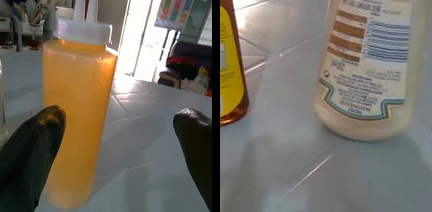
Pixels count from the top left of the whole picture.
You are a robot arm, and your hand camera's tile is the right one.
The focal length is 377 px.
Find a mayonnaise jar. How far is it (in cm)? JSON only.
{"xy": [375, 24], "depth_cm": 18.6}
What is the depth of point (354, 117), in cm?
21.4
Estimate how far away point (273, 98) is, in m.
0.277
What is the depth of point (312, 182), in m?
0.202
